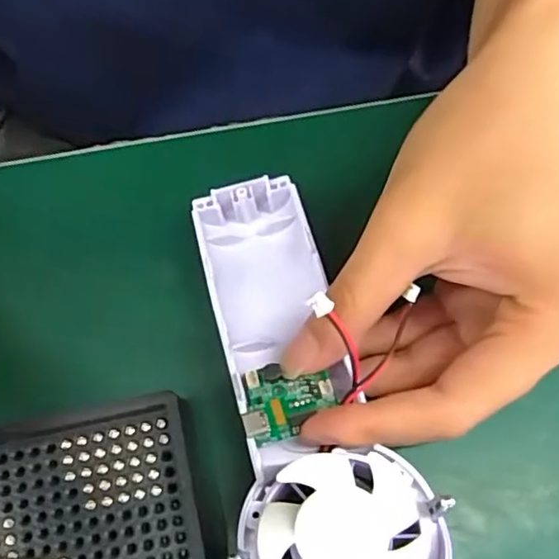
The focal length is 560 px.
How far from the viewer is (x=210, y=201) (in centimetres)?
23.8

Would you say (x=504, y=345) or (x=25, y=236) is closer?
(x=504, y=345)

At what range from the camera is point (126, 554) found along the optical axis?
0.589 feet

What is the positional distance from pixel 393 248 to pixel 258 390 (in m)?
0.065

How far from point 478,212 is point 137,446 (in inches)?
5.41

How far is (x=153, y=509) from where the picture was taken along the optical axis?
186 mm

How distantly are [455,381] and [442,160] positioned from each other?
6.3cm

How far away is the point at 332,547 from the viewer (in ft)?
0.476

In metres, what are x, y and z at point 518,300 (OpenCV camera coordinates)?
(0.067, 0.008, 0.157)

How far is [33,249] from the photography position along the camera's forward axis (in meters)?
0.263

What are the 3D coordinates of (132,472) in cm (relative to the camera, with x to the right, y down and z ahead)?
(-5.3, 7.1, 19.1)

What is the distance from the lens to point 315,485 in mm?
154

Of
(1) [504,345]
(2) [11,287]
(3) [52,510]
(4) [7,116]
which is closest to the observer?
(1) [504,345]

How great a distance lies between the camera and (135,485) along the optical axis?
0.189 meters

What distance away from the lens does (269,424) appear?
0.183 meters

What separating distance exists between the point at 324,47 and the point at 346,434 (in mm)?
229

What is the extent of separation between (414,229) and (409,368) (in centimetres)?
5.6

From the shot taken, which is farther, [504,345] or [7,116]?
[7,116]

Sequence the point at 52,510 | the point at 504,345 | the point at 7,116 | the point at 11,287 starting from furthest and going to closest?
1. the point at 7,116
2. the point at 11,287
3. the point at 52,510
4. the point at 504,345

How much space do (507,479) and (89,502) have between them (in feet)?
0.508

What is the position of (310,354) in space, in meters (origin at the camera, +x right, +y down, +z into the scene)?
(0.011, 0.027, 0.186)

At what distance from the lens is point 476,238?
167mm
